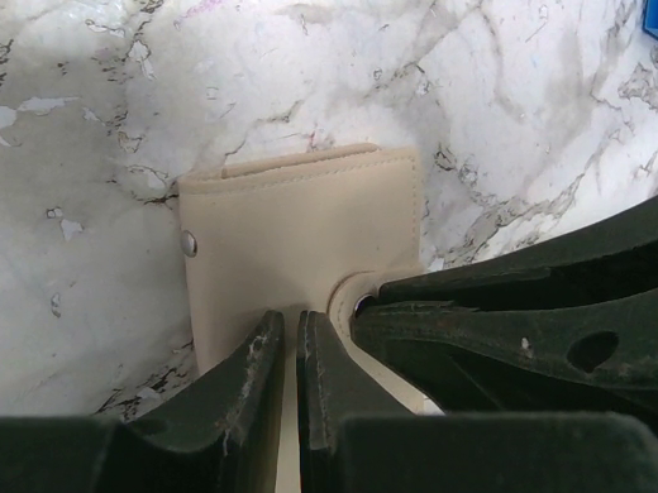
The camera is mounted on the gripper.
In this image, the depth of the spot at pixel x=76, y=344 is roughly 0.13 metres.
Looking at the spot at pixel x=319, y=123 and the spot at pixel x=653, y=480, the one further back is the spot at pixel x=319, y=123.
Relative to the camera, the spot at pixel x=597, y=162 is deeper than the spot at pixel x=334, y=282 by 0.13 metres.
